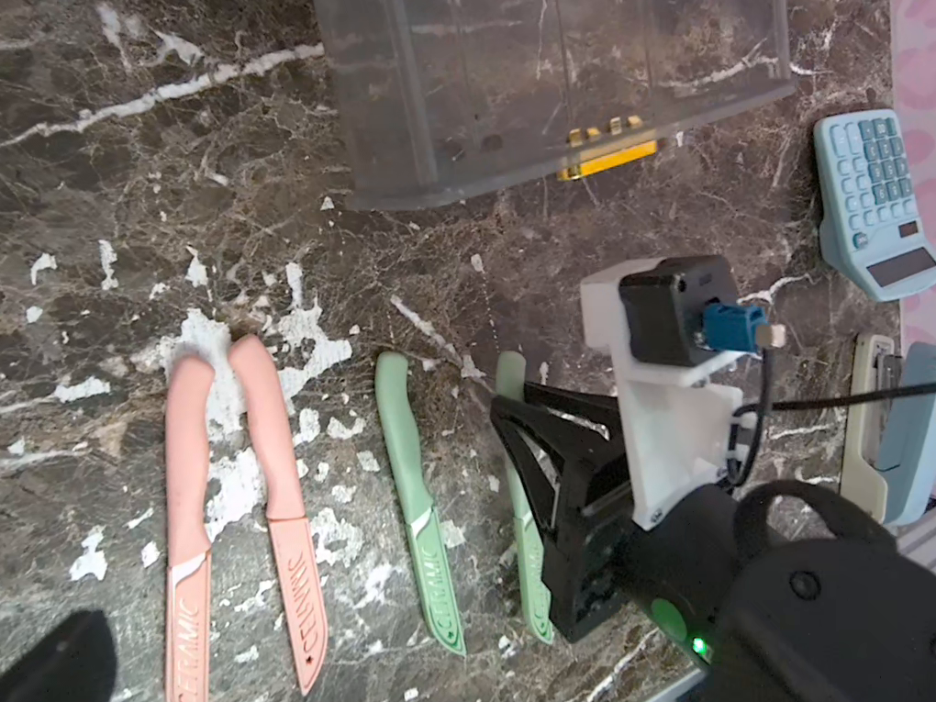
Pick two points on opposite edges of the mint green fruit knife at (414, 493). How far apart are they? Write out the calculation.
True size ≈ 16.4 cm
Edge pixels: (385, 353), (447, 647)
Apparent size = √((447 − 385)² + (647 − 353)²) = 300 px
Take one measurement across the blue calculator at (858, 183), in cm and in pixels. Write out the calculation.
True size ≈ 14.8 cm
Edge pixels: (836, 115), (897, 298)
Apparent size = √((897 − 836)² + (298 − 115)²) = 193 px
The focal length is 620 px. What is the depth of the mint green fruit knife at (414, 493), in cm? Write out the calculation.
Distance from the camera = focal length × true size / apparent size = 620 × 16.4 / 300 = 33.9 cm
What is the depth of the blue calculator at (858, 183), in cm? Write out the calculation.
Distance from the camera = focal length × true size / apparent size = 620 × 14.8 / 193 = 47.5 cm
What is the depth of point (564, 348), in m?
0.388
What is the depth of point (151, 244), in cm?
27.4
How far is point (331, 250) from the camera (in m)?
0.314
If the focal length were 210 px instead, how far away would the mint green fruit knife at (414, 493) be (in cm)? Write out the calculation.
Distance from the camera = focal length × true size / apparent size = 210 × 16.4 / 300 = 11.5 cm
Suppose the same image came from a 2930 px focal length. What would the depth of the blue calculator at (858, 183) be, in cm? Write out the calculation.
Distance from the camera = focal length × true size / apparent size = 2930 × 14.8 / 193 = 224.7 cm
